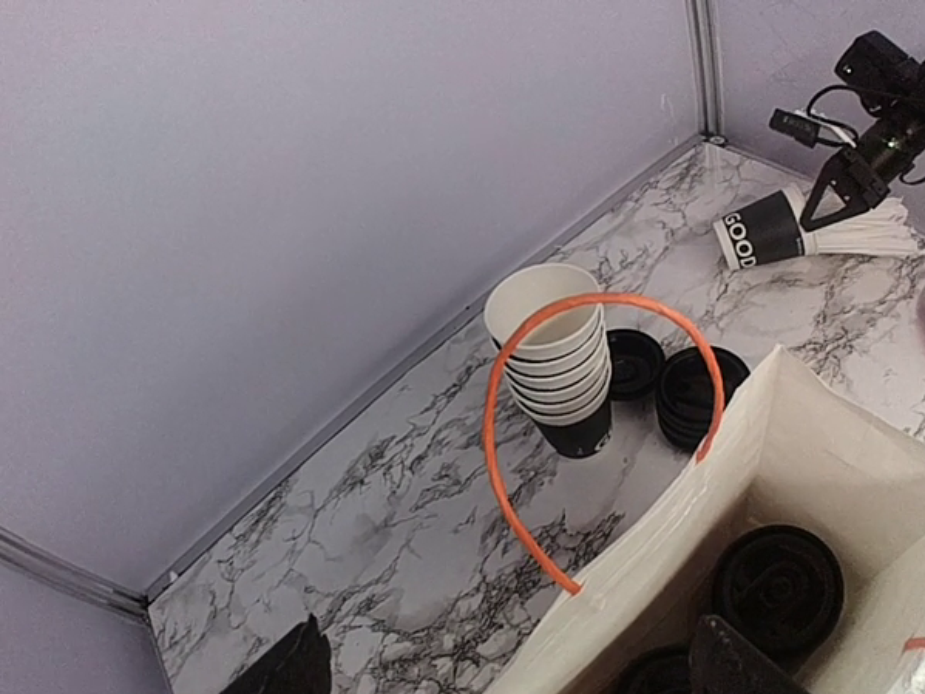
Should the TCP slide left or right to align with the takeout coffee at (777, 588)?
right
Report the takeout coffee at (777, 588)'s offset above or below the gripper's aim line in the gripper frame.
down: 13.8 cm
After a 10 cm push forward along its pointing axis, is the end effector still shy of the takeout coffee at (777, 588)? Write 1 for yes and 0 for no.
1
